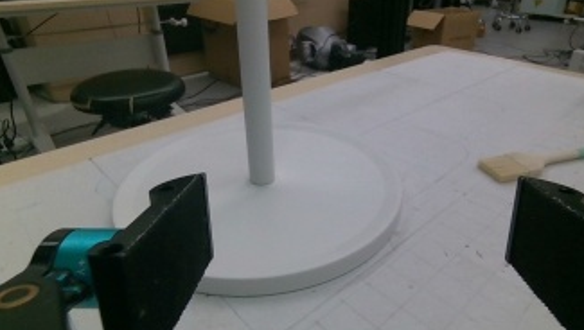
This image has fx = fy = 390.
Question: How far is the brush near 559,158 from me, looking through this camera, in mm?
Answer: Relative to the camera, the brush near 559,158 sits at a depth of 327 mm.

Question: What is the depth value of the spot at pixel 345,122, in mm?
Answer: Looking through the camera, the spot at pixel 345,122 is about 413 mm away.

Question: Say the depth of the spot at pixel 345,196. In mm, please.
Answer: From where the picture was taken, the spot at pixel 345,196 is about 273 mm away.

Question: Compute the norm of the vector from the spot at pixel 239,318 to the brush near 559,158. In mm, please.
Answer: The actual distance between the spot at pixel 239,318 and the brush near 559,158 is close to 306 mm.

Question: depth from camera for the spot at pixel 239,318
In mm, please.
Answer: Along the camera's viewing axis, the spot at pixel 239,318 is 198 mm out.

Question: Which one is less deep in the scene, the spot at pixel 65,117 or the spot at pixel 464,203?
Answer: Of the spot at pixel 65,117 and the spot at pixel 464,203, the one in front from the camera's view is the spot at pixel 464,203.

